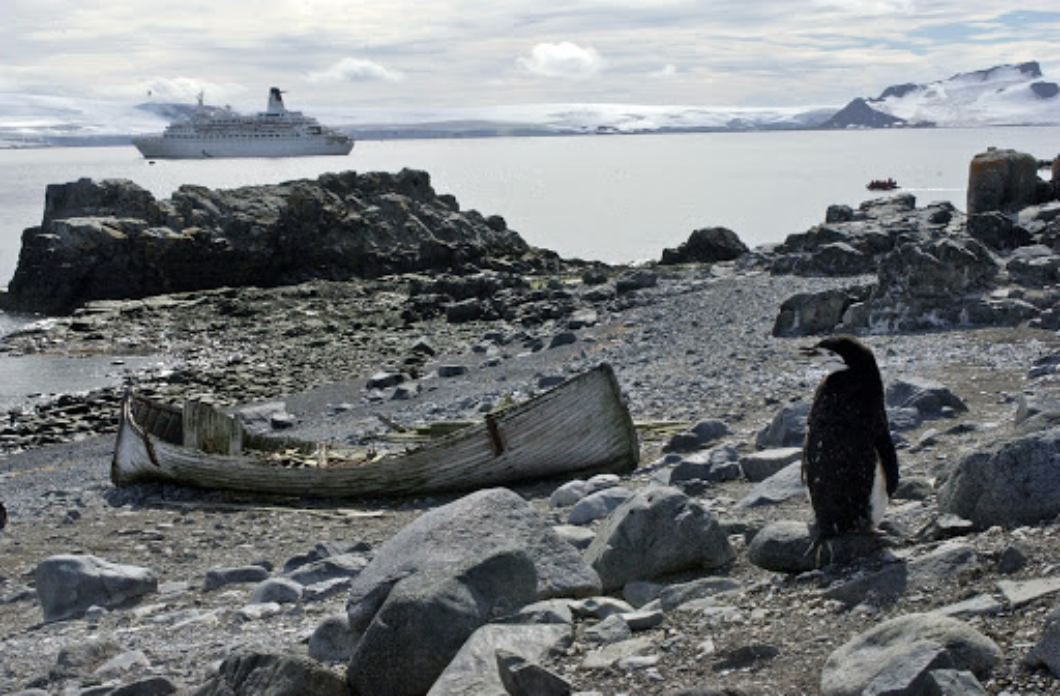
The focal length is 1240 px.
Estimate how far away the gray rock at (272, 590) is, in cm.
786.7
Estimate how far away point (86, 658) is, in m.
6.906
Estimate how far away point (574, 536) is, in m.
7.699
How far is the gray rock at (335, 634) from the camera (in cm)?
619.9
